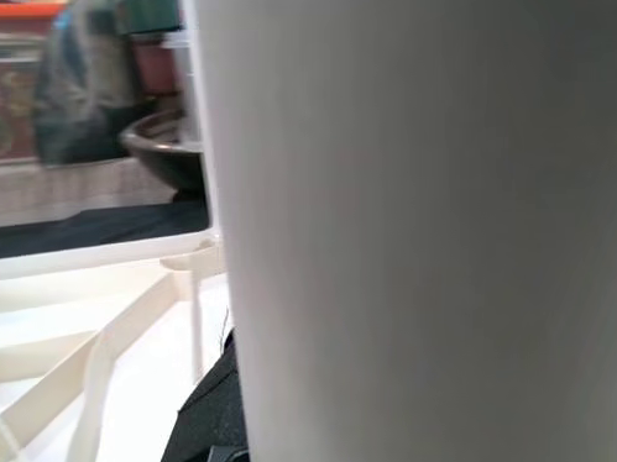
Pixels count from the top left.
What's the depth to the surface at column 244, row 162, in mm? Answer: 49 mm
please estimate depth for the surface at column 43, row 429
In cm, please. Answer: 32.9 cm
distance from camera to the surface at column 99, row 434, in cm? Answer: 32.4 cm
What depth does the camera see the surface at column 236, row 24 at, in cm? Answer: 4.4 cm
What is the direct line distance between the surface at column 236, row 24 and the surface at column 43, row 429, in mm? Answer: 360 mm
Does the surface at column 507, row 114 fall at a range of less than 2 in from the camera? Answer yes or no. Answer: yes
